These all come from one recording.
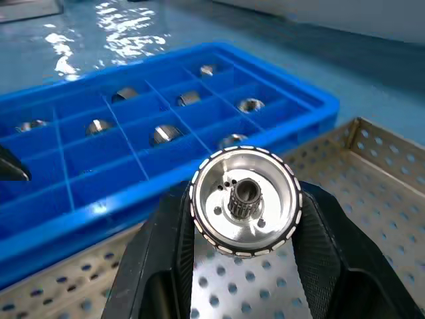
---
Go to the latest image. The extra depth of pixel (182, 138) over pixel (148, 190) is 6.7 cm.
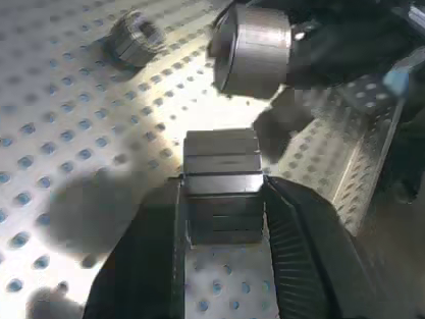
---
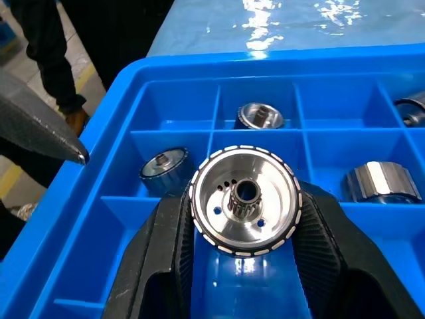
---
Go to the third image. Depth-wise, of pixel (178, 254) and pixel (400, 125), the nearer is pixel (178, 254).
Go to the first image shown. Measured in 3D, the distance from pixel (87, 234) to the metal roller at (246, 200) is 13.9 cm.
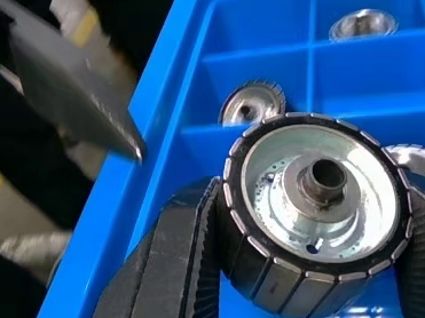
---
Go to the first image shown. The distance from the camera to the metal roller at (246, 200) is 7.8 cm.
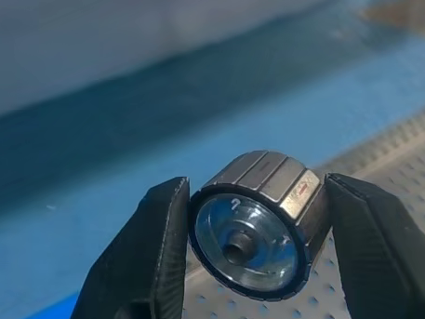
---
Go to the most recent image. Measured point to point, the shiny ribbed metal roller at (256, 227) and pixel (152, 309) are 4.1 cm apart.
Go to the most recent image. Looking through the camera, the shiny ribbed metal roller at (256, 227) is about 9.5 cm away.
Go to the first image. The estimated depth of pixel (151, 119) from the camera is 27.8 cm.
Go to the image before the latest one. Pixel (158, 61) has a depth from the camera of 18.9 cm.
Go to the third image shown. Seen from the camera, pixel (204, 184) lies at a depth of 8.6 cm.
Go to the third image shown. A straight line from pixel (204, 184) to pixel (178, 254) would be 2.8 cm long.
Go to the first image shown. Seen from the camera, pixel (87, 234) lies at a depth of 17.5 cm.
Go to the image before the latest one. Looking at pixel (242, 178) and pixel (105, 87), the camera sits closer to pixel (242, 178).
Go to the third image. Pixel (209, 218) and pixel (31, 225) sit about 7.6 cm from each other.
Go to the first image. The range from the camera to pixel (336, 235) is 6.4 cm.
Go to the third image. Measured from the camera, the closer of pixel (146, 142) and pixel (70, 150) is pixel (70, 150).
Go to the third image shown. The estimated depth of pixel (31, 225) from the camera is 10.6 cm.
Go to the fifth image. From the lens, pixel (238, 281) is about 10.5 cm away.
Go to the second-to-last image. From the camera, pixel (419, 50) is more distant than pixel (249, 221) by 10.5 cm.
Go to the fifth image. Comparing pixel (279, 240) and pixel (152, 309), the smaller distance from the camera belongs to pixel (152, 309).
